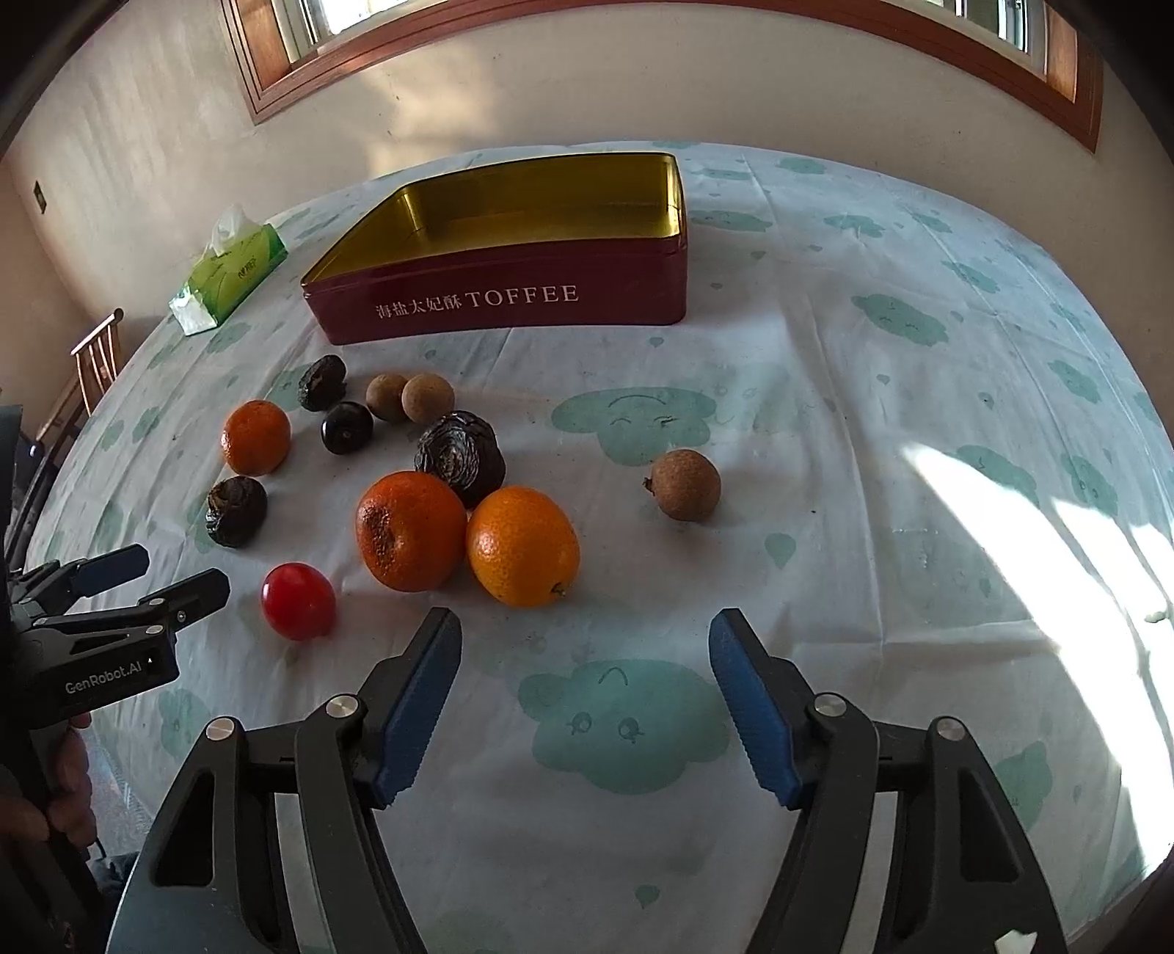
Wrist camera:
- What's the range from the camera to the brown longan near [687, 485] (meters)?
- It's roughly 0.148 meters from the lens.
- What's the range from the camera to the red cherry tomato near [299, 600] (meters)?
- It's roughly 0.138 meters from the lens.
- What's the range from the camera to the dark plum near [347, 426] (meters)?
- It's roughly 0.189 meters from the lens.
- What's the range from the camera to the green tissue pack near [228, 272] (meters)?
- It's roughly 0.323 meters from the lens.
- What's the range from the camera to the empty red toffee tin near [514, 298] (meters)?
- It's roughly 0.217 meters from the lens.
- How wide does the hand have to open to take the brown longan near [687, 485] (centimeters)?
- Roughly 2.7 centimeters.
